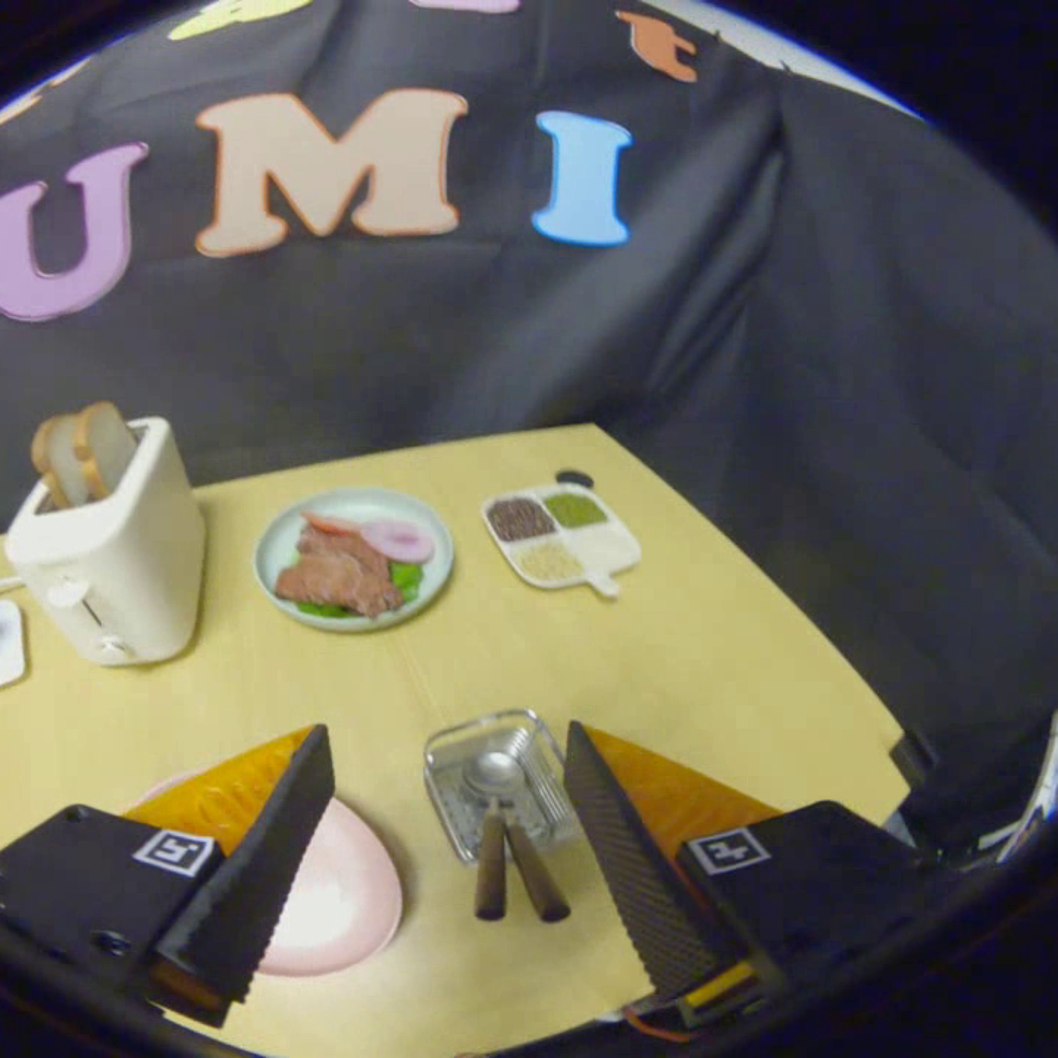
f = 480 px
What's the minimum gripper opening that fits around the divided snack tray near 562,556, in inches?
about 7.0 in
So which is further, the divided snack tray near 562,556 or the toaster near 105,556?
the divided snack tray
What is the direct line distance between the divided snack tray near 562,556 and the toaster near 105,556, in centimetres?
about 42.4 cm
